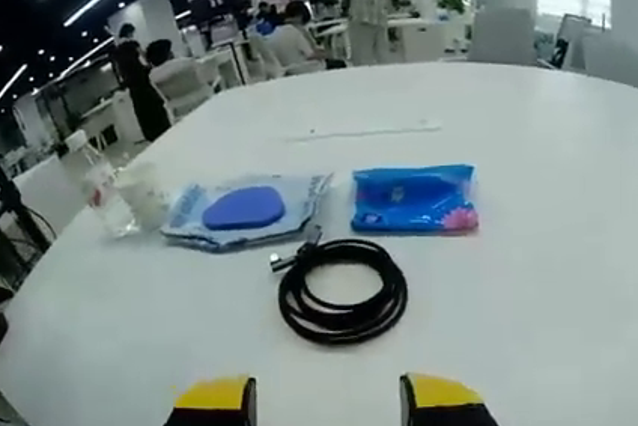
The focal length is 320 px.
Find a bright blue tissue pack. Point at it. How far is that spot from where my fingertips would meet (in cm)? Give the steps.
Where the fingertips would meet: pixel (352, 374), depth: about 12.8 cm
Bright blue tissue pack: pixel (396, 197), depth: about 33.2 cm
Forward = object depth - fingertip depth = 33.2 - 12.8 = 20.4 cm
Right of the fingertips: about 6.4 cm
Down from the fingertips: about -10.5 cm
Total distance = sqrt(forward^2 + right^2 + down^2) = sqrt(20.4^2 + 6.4^2 + (-10.5)^2) = 23.8 cm
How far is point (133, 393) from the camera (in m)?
0.22
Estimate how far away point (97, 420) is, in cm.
20.0
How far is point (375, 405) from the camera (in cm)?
19.3
